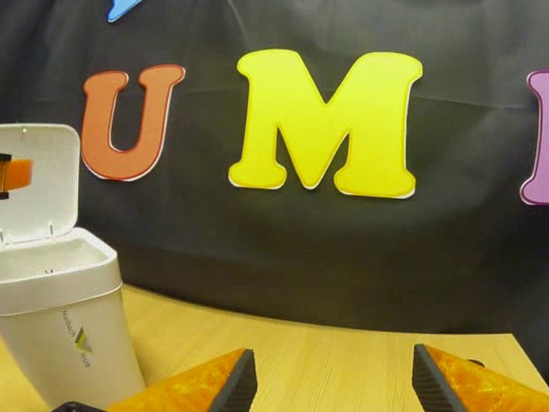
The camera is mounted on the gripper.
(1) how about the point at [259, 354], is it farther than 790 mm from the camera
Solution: no
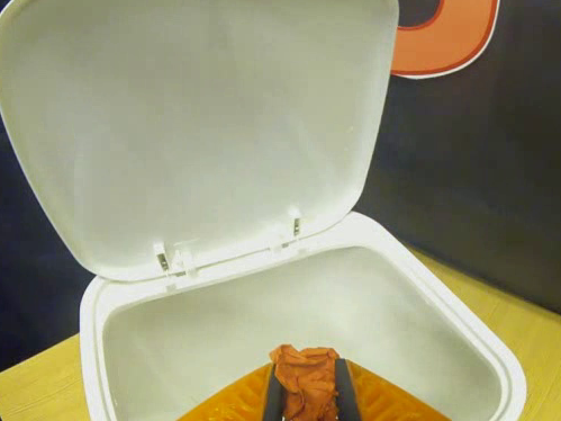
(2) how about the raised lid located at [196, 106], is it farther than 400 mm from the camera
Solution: no
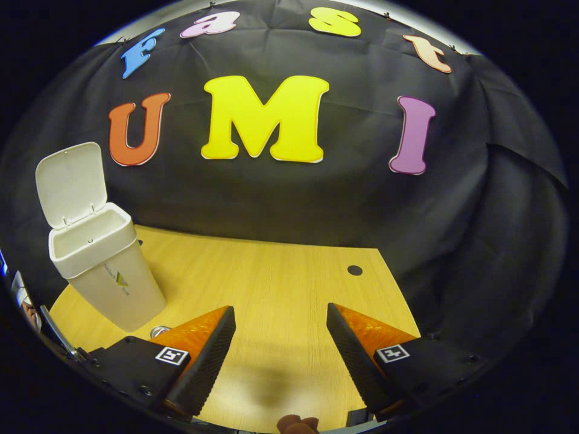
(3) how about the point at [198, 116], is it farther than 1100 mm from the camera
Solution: no
